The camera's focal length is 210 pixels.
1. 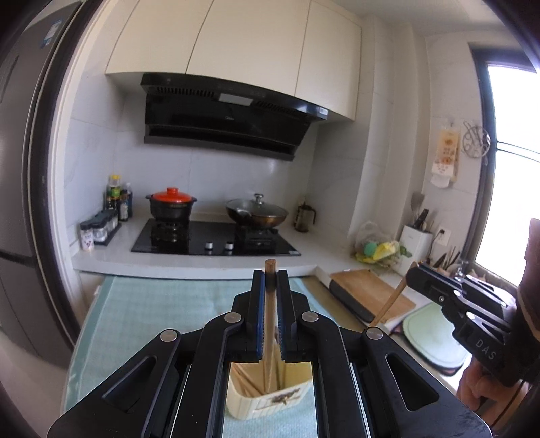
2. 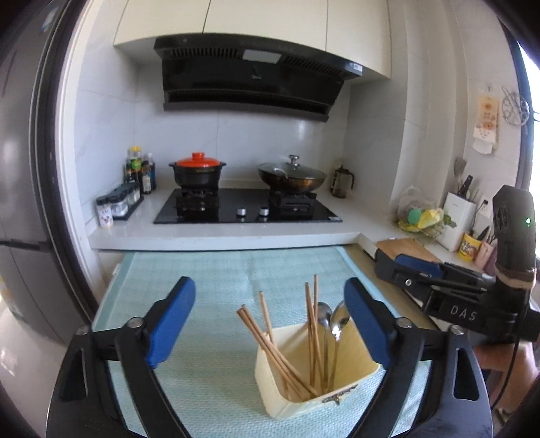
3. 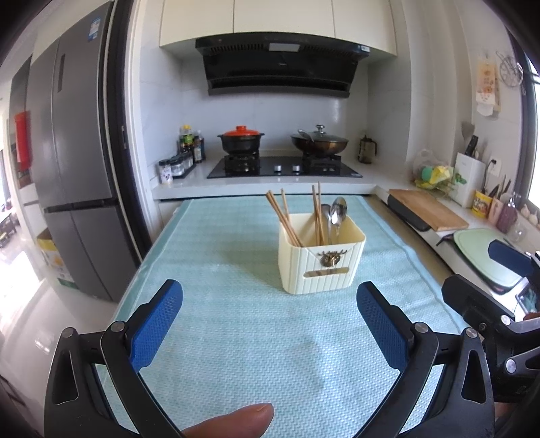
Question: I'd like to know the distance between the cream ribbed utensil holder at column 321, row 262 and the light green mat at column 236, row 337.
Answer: 20.5 centimetres

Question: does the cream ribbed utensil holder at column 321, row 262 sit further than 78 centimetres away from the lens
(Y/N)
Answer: N

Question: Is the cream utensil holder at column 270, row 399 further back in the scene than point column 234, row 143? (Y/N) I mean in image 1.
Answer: N

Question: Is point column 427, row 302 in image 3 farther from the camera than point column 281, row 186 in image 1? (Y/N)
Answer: N

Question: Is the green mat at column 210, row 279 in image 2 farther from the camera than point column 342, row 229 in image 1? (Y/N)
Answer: N

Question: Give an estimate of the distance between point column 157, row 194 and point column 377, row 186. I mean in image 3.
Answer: 99.5 centimetres

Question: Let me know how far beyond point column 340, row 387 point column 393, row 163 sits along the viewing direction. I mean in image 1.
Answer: 89.4 centimetres

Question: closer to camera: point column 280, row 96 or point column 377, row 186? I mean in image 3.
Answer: Point column 377, row 186

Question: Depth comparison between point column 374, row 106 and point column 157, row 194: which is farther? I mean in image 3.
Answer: Point column 374, row 106

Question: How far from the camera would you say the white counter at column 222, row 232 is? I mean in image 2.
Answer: 67.4 centimetres

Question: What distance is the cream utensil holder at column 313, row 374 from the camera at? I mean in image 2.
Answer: 26.9 centimetres

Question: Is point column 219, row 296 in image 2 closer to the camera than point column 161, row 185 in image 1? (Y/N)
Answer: Y

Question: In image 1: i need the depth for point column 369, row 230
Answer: 100.4 centimetres

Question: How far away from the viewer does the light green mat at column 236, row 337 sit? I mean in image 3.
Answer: 32.7 centimetres

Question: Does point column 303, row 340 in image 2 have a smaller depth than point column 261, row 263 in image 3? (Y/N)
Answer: Y

